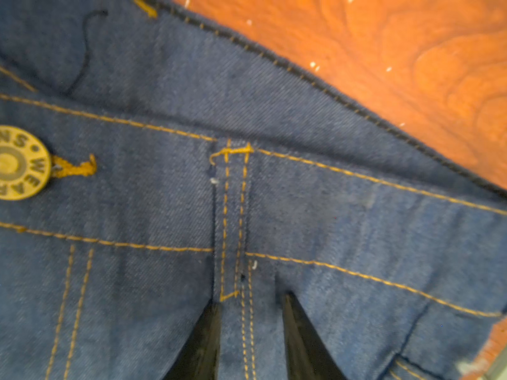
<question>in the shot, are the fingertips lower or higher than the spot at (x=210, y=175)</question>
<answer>lower</answer>
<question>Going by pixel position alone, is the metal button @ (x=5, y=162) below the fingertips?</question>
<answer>no</answer>
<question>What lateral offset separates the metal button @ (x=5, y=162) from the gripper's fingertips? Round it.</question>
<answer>3 in left</answer>
